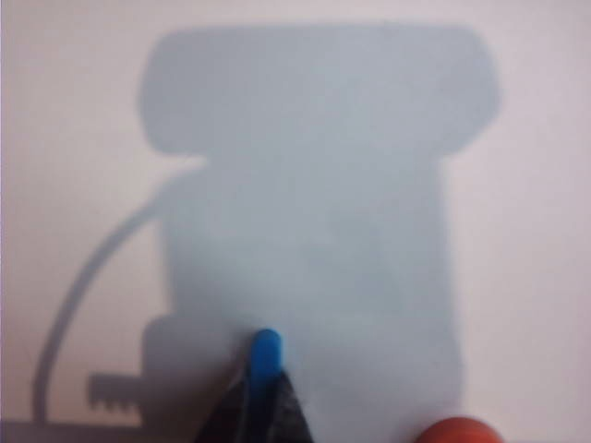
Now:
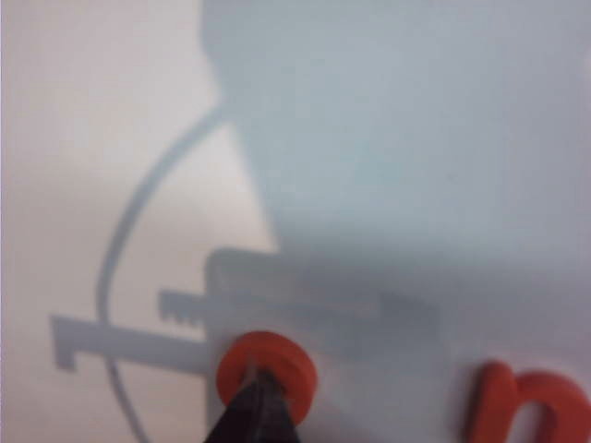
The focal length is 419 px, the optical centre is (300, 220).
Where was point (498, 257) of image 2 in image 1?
out of view
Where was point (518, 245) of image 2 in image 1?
out of view
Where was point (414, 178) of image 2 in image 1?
out of view
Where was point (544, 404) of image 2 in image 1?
out of view
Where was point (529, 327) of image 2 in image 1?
out of view
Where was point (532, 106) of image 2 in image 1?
out of view
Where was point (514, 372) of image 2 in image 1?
out of view
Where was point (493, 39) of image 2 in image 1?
out of view
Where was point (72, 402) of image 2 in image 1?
out of view
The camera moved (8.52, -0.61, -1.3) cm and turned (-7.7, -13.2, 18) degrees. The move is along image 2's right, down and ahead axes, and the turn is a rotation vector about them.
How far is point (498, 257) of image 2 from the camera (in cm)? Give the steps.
Match in image 1: out of view, so can't triangulate
Depth by eye ~ 8.3 cm
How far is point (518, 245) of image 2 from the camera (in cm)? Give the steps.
Match in image 1: out of view, so can't triangulate
Depth by eye ~ 8.1 cm
